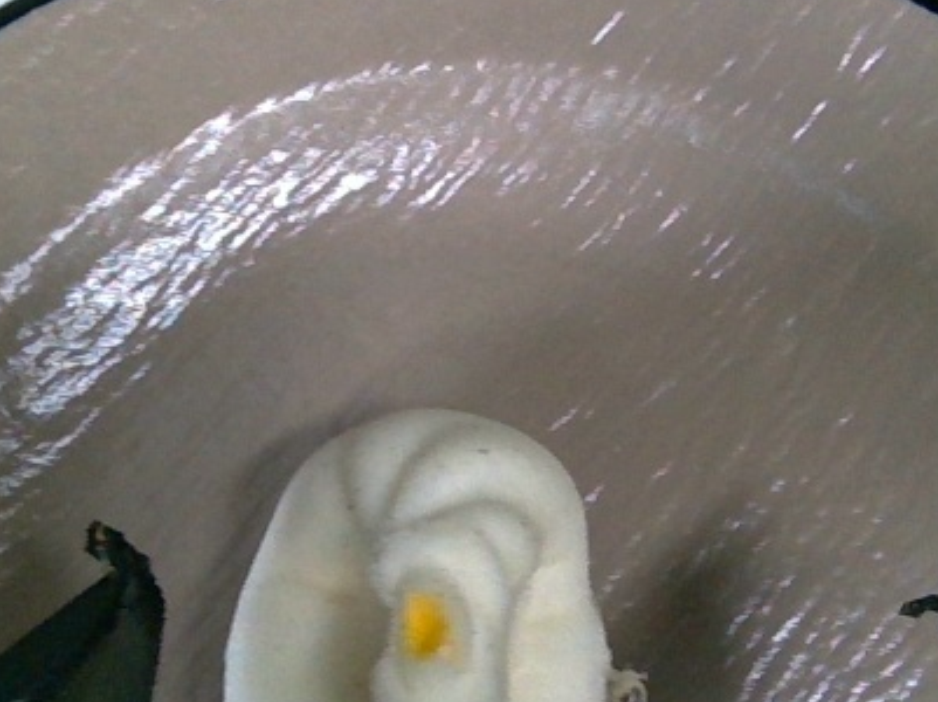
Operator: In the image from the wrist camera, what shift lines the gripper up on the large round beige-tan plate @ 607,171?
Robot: That's 15 mm to the right and 25 mm up.
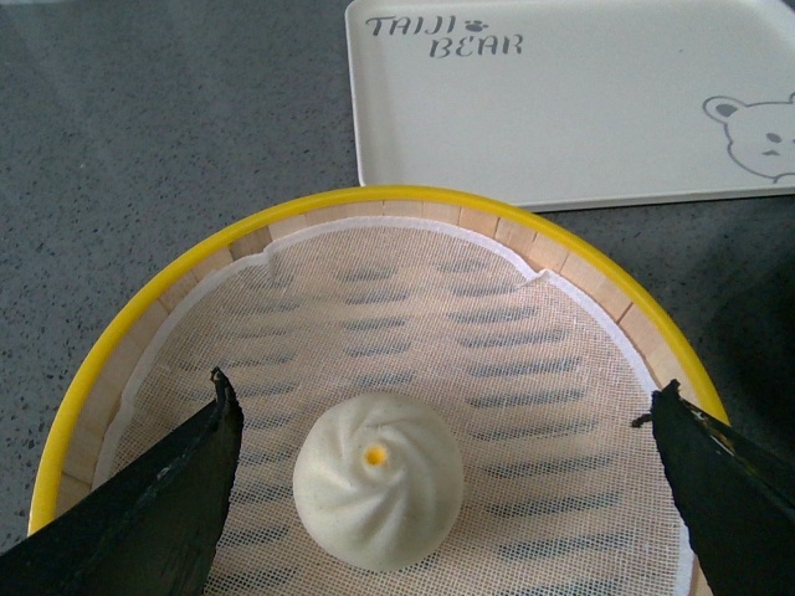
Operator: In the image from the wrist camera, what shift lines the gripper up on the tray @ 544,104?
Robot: That's 102 mm to the right and 15 mm up.
